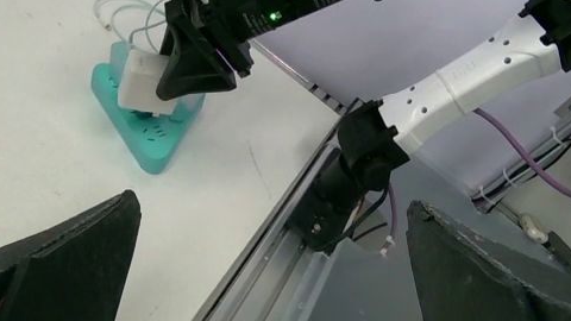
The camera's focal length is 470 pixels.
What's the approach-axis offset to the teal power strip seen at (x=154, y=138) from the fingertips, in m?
about 0.261 metres
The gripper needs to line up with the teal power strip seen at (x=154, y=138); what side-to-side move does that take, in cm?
left 15.1 centimetres
